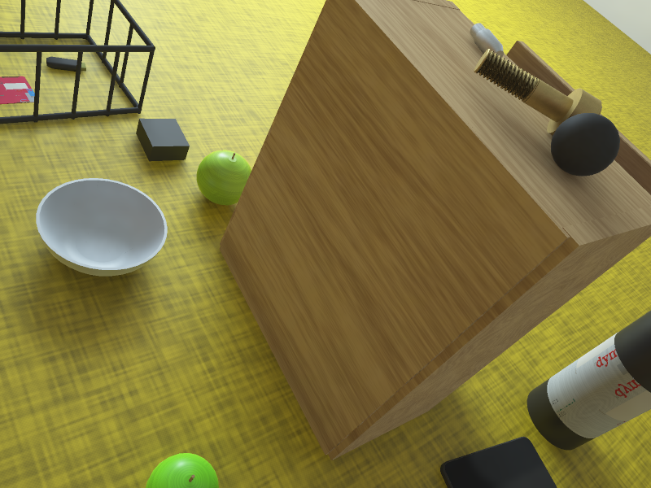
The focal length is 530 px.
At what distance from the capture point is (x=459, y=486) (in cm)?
58.0

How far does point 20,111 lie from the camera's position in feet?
2.22

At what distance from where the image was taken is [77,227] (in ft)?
1.95

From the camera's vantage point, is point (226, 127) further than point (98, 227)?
Yes

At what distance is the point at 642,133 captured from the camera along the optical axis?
1.75m

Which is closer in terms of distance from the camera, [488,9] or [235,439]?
[235,439]

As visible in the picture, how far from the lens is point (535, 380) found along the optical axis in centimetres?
75.6

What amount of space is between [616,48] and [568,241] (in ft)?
8.59

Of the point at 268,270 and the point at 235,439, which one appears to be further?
the point at 268,270

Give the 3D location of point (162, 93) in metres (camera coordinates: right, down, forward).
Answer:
(-0.254, -0.235, 0.824)

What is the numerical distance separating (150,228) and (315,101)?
26.2 centimetres

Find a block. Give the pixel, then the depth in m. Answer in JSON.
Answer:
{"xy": [162, 139], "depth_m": 0.715}

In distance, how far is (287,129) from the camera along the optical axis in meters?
0.52

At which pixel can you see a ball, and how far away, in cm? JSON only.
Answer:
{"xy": [585, 144], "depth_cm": 34.5}

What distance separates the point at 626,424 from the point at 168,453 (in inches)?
25.83

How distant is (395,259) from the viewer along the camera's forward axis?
427 mm

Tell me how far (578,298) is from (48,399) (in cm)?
84.2

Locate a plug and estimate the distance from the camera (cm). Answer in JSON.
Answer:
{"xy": [486, 40], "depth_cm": 45.9}

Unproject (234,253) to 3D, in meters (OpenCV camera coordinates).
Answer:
(-0.109, 0.011, 0.638)

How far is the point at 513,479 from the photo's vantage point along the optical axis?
24.27 inches
